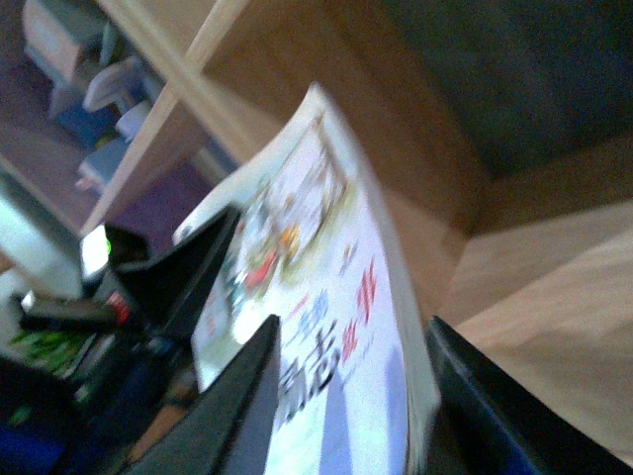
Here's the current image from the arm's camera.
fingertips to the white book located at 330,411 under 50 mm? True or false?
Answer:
true
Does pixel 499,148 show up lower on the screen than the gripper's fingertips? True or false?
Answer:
false
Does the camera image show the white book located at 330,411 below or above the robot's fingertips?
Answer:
below
